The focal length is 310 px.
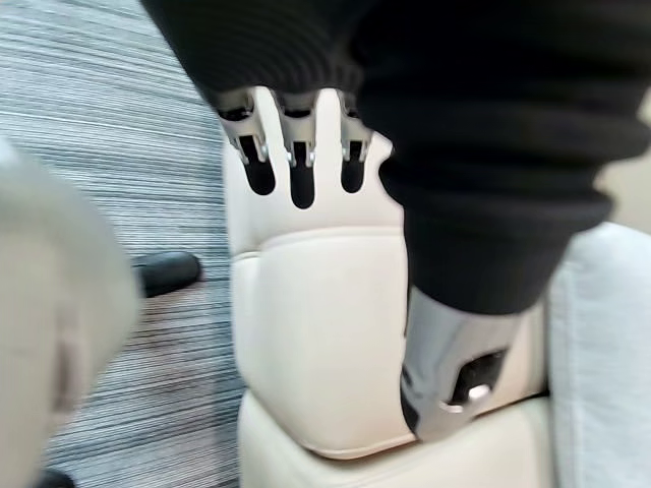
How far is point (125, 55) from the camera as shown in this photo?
542mm

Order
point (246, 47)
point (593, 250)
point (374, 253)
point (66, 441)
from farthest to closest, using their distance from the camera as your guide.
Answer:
point (66, 441), point (593, 250), point (374, 253), point (246, 47)

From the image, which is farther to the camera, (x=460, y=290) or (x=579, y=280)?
(x=579, y=280)

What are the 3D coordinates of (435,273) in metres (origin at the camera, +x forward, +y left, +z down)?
(0.065, -0.021, 0.005)

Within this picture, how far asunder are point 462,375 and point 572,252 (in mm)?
365

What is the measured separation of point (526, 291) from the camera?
0.06 meters

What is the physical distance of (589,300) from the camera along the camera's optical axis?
331 millimetres

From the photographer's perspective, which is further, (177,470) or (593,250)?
(177,470)

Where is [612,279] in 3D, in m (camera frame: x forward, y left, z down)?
(0.321, -0.290, 0.028)

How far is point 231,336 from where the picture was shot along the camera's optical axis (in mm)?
587

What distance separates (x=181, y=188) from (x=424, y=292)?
0.59 m

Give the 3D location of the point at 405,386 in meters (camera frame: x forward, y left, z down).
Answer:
(0.088, -0.020, 0.039)

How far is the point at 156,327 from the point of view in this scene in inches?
20.68

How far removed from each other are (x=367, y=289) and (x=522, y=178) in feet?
0.73

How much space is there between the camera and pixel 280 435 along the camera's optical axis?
0.34 meters

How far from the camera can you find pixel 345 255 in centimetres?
27.0

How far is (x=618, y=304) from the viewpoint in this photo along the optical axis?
12.38 inches

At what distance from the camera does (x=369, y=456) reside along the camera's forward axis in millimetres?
288

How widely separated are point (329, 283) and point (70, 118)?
540 mm

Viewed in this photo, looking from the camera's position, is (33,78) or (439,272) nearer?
(439,272)

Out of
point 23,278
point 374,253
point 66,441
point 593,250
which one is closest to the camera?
point 23,278

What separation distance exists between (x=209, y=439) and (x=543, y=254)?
2.154 feet

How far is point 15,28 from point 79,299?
59.3 centimetres
